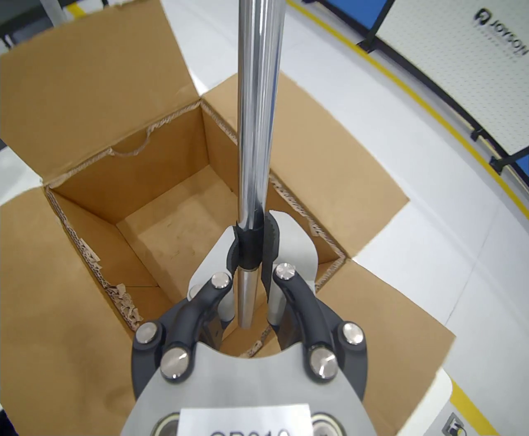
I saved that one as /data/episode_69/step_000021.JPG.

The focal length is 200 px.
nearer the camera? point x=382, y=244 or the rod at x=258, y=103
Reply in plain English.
Between point x=382, y=244 and the rod at x=258, y=103, the lens is nearest to the rod at x=258, y=103.
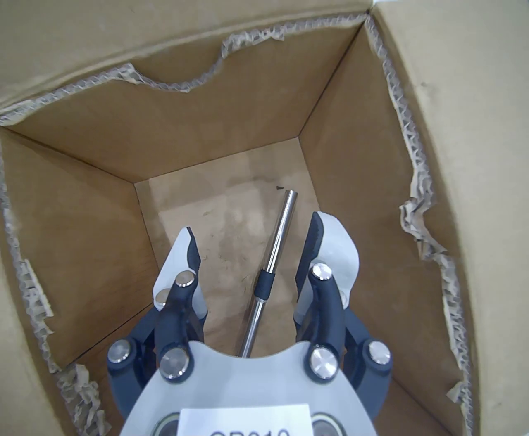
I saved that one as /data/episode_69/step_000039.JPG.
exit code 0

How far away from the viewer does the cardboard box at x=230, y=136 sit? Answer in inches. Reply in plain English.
The estimated depth of the cardboard box at x=230, y=136 from the camera is 8 inches.
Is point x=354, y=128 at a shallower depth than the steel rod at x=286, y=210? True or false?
true
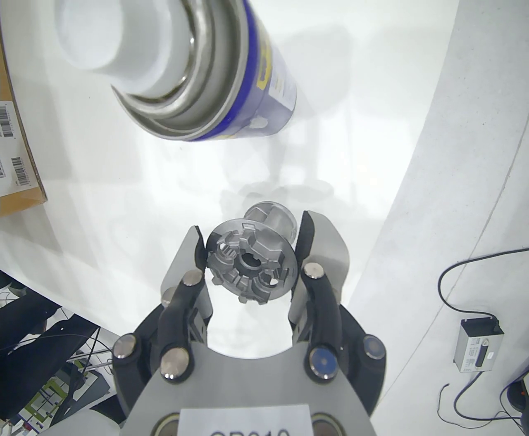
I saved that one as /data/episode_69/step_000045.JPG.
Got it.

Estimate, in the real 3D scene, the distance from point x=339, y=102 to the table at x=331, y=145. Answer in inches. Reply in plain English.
The distance separating point x=339, y=102 and the table at x=331, y=145 is roughly 1 inch.
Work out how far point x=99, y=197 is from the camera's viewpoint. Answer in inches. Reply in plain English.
The image puts point x=99, y=197 at a depth of 8 inches.
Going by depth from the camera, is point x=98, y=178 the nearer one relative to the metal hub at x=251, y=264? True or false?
false
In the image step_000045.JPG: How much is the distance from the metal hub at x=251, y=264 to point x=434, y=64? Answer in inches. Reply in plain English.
The metal hub at x=251, y=264 and point x=434, y=64 are 6 inches apart.
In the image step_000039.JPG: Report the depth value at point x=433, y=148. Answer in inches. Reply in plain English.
The depth of point x=433, y=148 is 4 inches.
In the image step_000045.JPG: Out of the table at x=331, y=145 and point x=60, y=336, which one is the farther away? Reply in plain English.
Between the table at x=331, y=145 and point x=60, y=336, the one lying at greater depth is point x=60, y=336.
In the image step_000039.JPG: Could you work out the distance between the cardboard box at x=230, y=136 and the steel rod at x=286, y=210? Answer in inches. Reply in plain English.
Taking depth into account, the cardboard box at x=230, y=136 and the steel rod at x=286, y=210 are 4 inches apart.
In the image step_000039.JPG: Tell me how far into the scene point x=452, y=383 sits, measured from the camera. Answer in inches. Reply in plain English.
The camera is separated from point x=452, y=383 by 4 inches.
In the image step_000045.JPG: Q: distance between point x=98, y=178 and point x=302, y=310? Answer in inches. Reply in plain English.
Point x=302, y=310 lies at a distance from point x=98, y=178 of about 9 inches.
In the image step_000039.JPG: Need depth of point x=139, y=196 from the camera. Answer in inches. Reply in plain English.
Seen from the camera, point x=139, y=196 lies at a depth of 9 inches.
